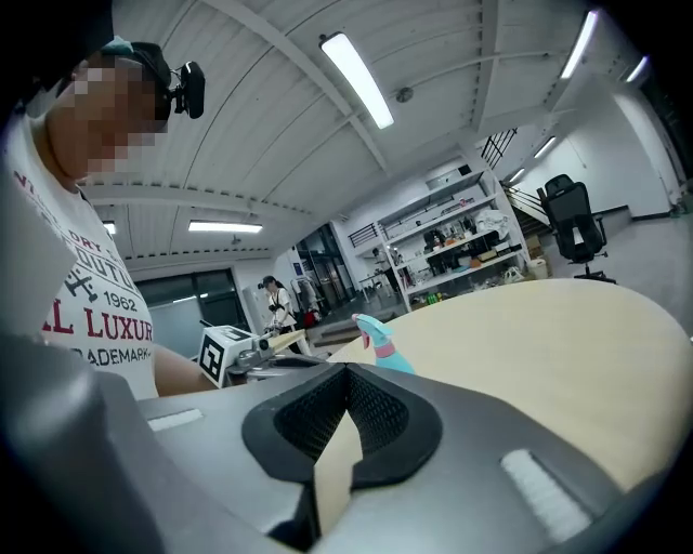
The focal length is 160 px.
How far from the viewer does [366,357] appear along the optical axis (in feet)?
1.882

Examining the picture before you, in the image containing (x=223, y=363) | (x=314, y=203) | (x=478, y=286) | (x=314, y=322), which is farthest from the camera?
(x=314, y=322)

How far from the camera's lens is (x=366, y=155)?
226.6 cm

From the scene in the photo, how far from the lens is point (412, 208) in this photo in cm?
249.8

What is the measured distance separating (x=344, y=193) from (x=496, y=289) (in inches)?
127.88

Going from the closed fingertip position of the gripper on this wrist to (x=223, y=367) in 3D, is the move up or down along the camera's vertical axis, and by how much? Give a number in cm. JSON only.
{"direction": "down", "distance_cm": 5.8}

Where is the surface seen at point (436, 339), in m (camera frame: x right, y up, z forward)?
(0.296, -0.192, 0.483)

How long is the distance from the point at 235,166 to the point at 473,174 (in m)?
3.212

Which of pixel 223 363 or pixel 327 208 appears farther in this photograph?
pixel 327 208

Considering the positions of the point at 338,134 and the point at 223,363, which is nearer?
the point at 223,363

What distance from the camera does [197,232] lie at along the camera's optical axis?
7.313 feet

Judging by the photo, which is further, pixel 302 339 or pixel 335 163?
pixel 335 163

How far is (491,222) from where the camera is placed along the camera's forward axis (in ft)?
5.833

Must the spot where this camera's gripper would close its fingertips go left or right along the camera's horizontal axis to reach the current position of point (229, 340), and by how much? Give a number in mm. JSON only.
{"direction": "left", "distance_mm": 155}

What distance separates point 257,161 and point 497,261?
11.280 feet

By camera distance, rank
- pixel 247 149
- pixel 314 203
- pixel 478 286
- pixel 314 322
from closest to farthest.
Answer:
1. pixel 247 149
2. pixel 478 286
3. pixel 314 203
4. pixel 314 322

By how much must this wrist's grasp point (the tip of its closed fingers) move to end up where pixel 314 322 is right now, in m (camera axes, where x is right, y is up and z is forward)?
(-0.909, -1.132, 4.390)

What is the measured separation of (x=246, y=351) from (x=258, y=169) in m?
2.440

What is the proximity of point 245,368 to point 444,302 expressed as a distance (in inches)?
34.47

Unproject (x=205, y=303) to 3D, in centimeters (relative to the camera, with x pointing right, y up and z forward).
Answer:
(-317.2, -50.0, 297.1)

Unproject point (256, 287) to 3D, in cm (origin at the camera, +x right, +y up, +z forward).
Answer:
(-203.4, -13.7, 338.7)

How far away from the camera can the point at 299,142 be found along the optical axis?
5.306ft

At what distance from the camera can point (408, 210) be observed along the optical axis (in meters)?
2.548

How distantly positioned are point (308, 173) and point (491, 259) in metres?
3.009

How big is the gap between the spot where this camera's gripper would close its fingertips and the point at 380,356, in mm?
161

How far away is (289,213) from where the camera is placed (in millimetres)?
2975

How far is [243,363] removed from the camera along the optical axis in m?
0.186
